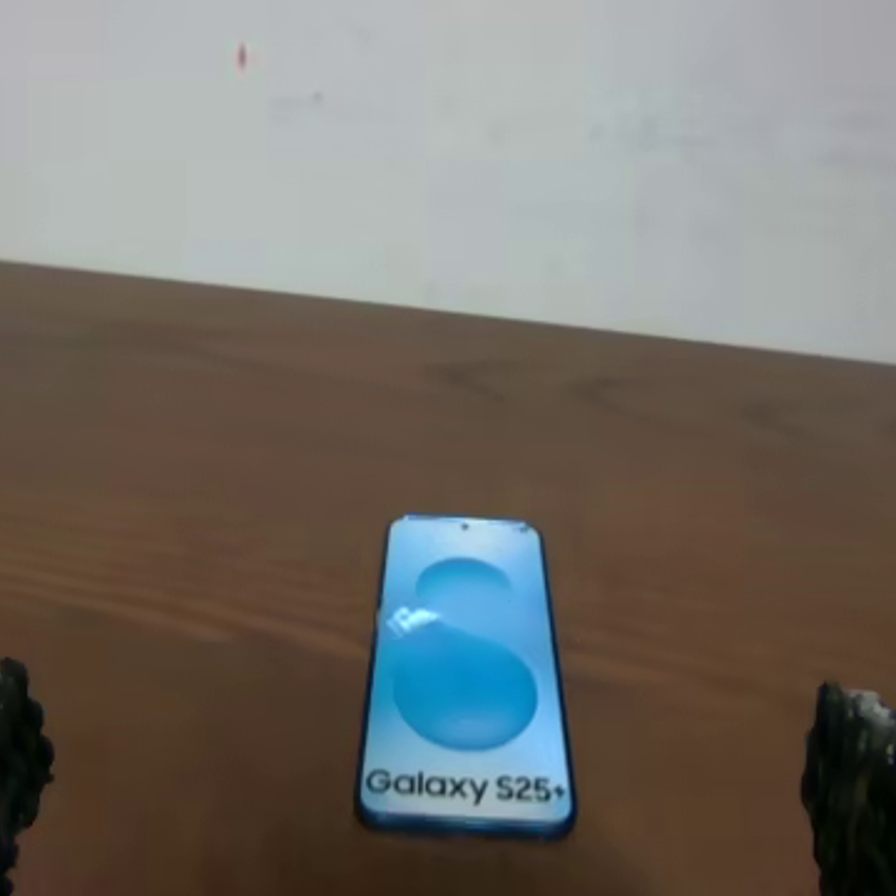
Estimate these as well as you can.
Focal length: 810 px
Robot, how far are your fingertips from the phone at x=466, y=772? 203 mm
